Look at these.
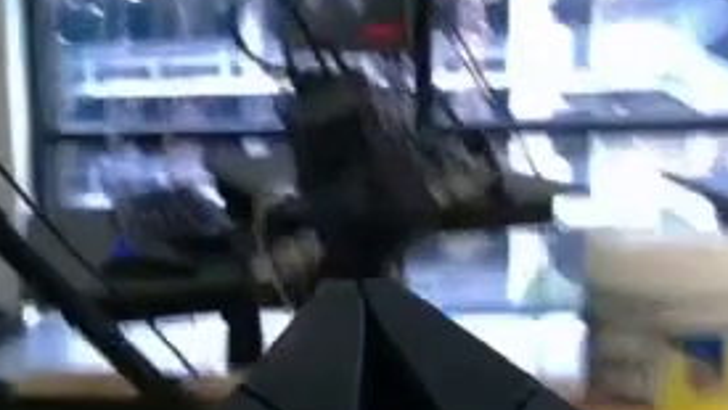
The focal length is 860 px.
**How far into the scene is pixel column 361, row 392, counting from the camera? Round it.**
3 inches.

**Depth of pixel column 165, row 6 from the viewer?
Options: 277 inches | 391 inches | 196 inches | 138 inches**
138 inches

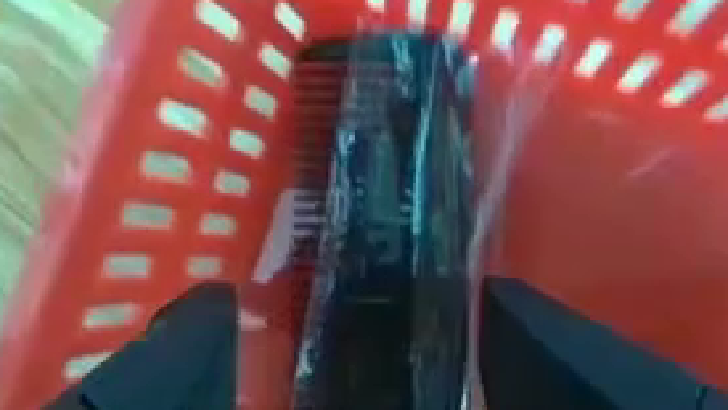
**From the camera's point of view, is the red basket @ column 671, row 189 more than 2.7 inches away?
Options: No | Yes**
Yes

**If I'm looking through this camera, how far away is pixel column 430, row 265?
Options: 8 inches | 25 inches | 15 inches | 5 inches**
5 inches

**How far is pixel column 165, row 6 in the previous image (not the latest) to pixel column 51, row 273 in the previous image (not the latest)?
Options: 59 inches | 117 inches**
117 inches

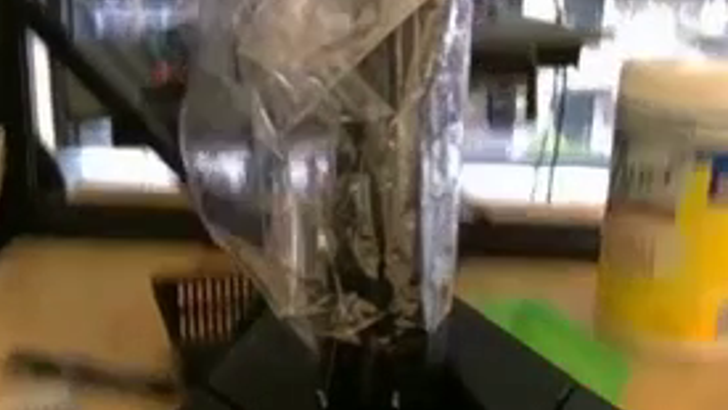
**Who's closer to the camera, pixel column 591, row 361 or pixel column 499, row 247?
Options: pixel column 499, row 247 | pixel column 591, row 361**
pixel column 591, row 361

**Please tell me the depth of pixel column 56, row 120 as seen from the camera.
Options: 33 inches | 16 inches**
33 inches

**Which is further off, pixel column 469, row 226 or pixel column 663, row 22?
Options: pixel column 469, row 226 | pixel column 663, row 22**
pixel column 663, row 22

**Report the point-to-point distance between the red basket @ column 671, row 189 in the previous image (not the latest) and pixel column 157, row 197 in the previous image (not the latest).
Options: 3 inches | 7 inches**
3 inches

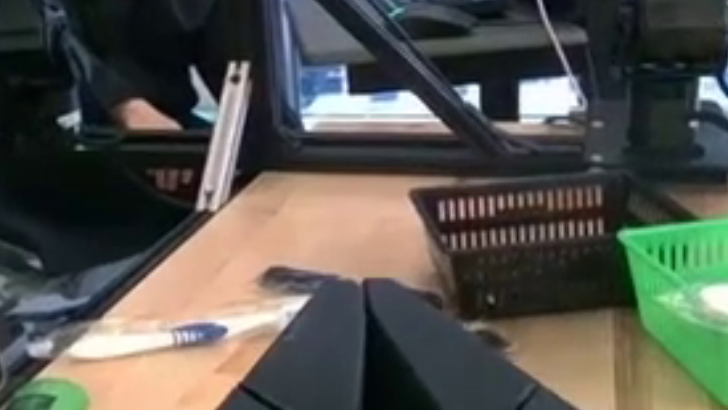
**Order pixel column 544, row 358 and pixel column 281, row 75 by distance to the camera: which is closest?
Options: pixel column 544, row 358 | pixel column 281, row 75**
pixel column 544, row 358

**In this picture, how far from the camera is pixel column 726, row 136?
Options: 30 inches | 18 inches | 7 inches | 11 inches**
30 inches

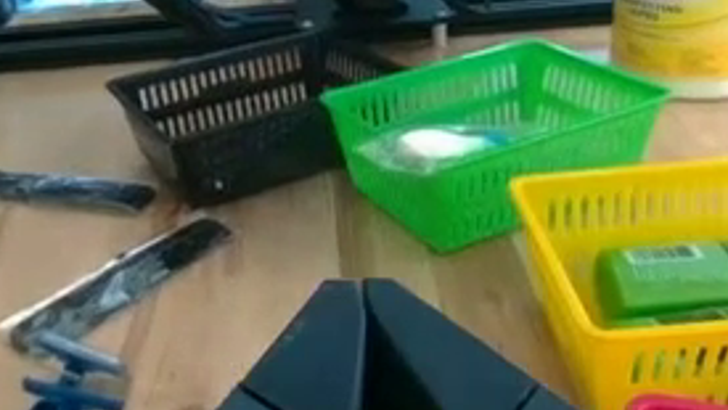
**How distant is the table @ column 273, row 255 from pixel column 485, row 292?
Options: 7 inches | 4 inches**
4 inches

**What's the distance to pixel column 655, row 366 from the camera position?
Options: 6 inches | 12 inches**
12 inches

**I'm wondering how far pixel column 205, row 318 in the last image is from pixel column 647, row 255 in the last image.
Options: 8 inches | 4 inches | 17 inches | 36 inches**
8 inches

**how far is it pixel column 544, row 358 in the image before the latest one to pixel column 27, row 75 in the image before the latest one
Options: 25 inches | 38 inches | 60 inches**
25 inches

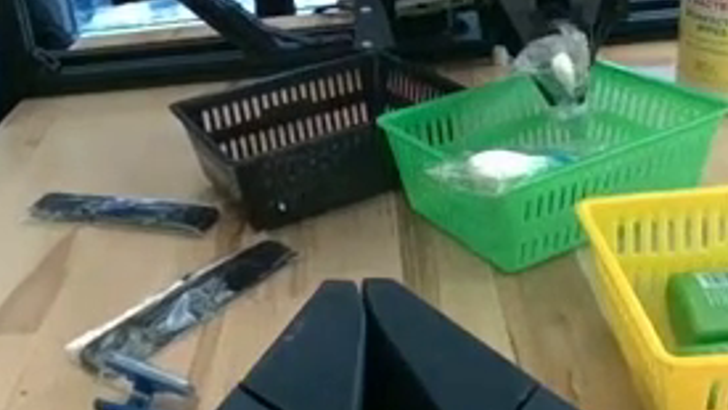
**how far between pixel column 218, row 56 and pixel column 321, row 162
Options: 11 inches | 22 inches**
11 inches

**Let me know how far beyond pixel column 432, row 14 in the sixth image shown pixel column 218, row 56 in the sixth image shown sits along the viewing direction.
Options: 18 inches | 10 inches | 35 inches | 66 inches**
10 inches

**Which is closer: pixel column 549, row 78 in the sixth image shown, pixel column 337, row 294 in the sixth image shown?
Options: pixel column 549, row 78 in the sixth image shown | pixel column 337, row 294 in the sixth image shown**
pixel column 337, row 294 in the sixth image shown

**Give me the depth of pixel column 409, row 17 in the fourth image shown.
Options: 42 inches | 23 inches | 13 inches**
42 inches

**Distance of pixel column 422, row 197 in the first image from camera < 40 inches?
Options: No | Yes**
Yes

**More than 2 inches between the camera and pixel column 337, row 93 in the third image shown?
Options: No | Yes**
Yes

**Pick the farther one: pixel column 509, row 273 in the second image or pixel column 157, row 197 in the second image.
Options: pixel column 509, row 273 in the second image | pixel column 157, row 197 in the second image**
pixel column 509, row 273 in the second image

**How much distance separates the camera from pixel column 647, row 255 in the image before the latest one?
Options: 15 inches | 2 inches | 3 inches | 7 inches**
15 inches

